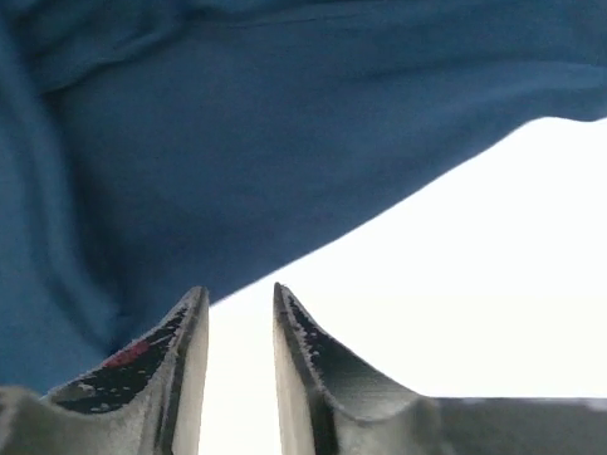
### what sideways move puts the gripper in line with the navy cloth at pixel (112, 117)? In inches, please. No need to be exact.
Left by 2 inches.

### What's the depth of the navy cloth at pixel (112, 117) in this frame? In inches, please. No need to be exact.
7 inches.

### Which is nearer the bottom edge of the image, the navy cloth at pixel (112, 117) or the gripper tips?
The gripper tips.

